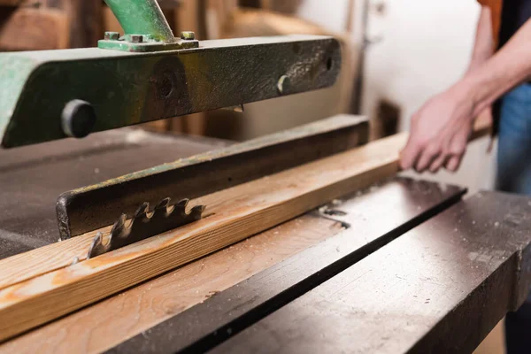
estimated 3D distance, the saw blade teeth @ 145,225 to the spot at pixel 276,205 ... 0.165 m
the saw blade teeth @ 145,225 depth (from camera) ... 0.887 m
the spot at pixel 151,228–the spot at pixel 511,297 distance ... 0.400 m
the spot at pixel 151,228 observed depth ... 0.892 m
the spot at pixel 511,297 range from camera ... 0.953 m
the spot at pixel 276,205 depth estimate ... 0.981 m
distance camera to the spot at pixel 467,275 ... 0.879 m
